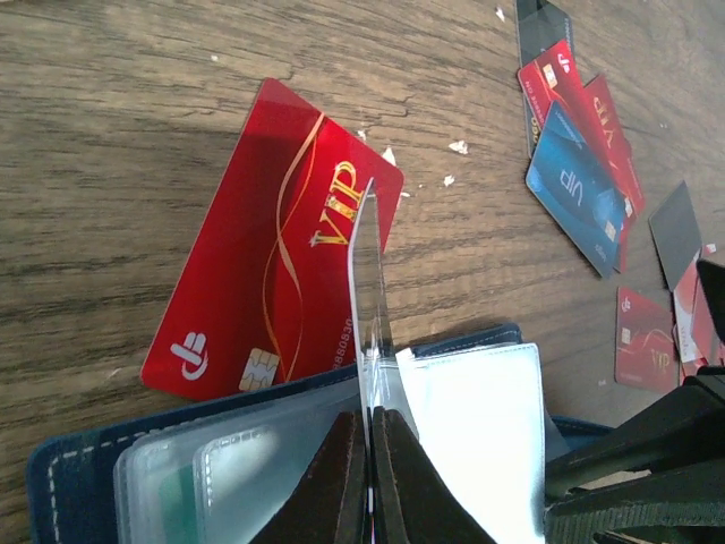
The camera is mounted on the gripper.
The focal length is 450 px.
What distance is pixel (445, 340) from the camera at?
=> About 15.5 cm.
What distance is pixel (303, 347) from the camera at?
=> About 12.1 cm.
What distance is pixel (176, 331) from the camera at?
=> About 10.1 cm.
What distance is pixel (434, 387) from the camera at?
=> About 13.7 cm.
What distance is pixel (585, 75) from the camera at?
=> About 24.4 cm.
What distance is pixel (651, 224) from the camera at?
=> About 28.6 cm.
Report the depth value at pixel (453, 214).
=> About 16.5 cm.
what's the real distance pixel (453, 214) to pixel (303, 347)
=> About 7.9 cm.
